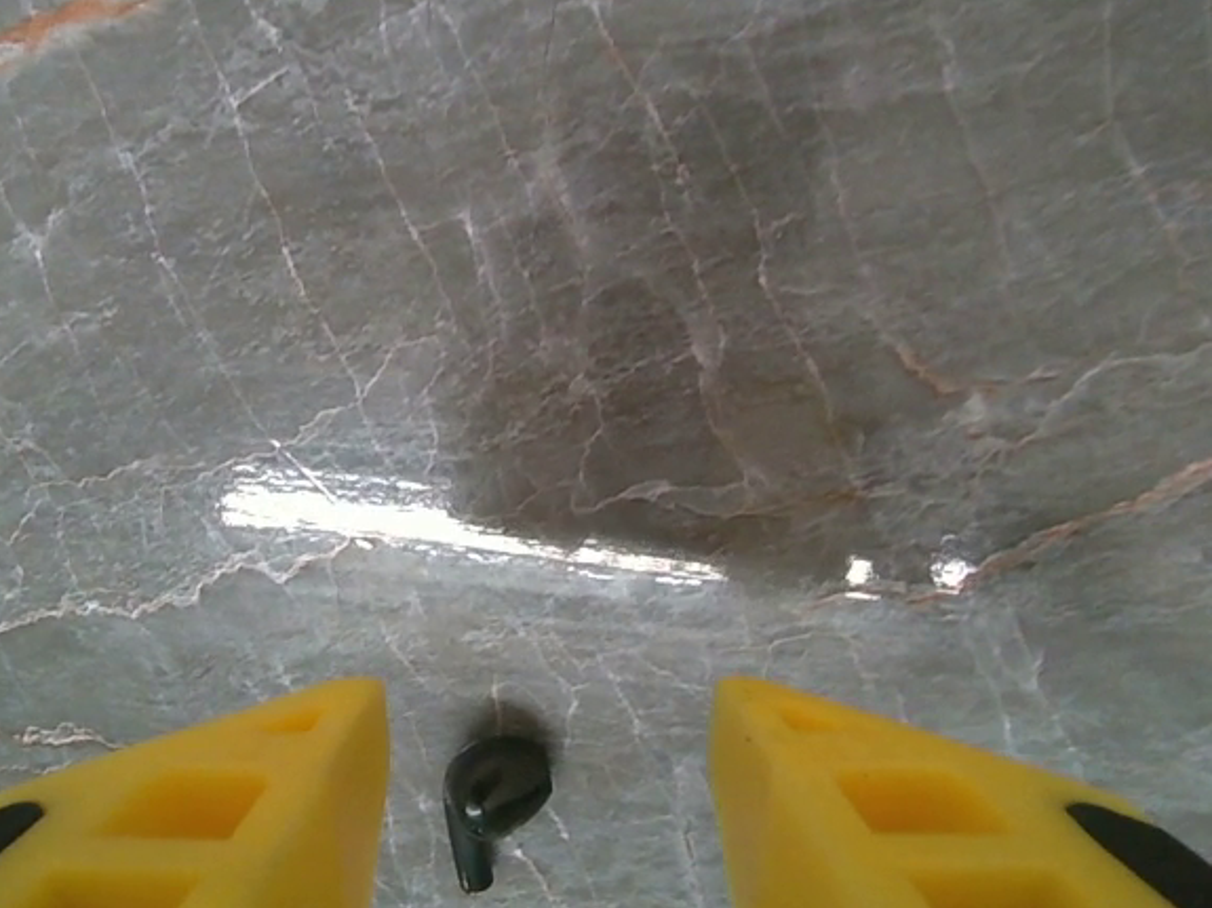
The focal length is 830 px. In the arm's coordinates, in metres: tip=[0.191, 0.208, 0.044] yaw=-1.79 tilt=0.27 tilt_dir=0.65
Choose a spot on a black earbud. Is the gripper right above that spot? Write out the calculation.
Black earbud: pixel (498, 780)
Going straight down, the gripper lands at: (592, 582)
Offset right in the picture ≈ -0.014 m
Offset up in the picture ≈ -0.033 m
Picture right, in the arm's axes = (cos(yaw), sin(yaw)) = (cos(-1.79), sin(-1.79)) = (-0.217, -0.976)
Picture up, in the arm's axes = (-sin(yaw), cos(yaw)) = (0.976, -0.217)
Move = offset right × picture right + offset up × picture up = -0.014 × (-0.217, -0.976) + (-0.033) × (0.976, -0.217) = (-0.029, 0.021) m
Goal = tip + move = (0.191, 0.208) + (-0.029, 0.021) = (0.162, 0.229) m
Length of the move = √((-0.029)² + 0.021²) = 0.036 m
Lined up (within 0.02 m)? 0.036 ≥ 0.02, so no
